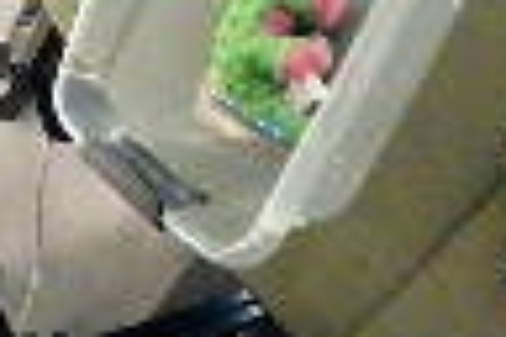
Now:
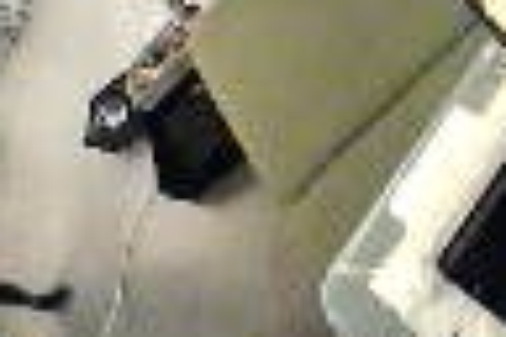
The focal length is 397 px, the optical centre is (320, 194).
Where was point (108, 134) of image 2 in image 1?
[3, 103]
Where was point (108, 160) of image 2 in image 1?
[10, 131]
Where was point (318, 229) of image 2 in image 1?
hidden
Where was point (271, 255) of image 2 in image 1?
hidden
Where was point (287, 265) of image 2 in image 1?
hidden
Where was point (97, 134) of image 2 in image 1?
out of view
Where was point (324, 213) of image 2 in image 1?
hidden
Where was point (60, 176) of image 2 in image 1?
out of view
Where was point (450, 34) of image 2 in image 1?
out of view
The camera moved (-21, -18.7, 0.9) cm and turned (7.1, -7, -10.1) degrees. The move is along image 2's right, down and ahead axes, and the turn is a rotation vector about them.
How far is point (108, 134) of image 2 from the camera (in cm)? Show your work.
Same point in image 1: (3, 103)
Lens distortion: too large to triangulate
Depth by eye ≈ 177.6 cm
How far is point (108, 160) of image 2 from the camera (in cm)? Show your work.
Same point in image 1: (10, 131)
Lens distortion: too large to triangulate
Depth by eye ≈ 196.3 cm
